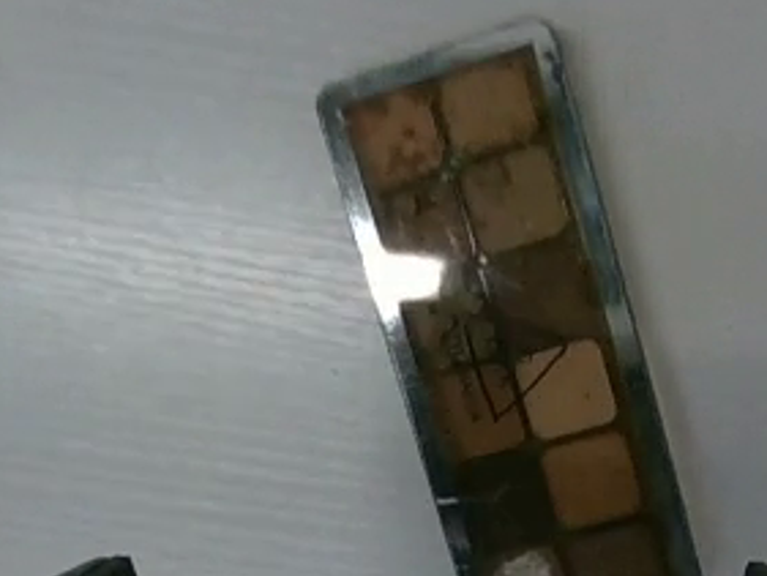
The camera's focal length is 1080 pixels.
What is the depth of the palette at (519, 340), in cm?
23.1
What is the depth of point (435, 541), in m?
0.247
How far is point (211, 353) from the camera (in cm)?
24.5
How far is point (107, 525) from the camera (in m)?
0.255
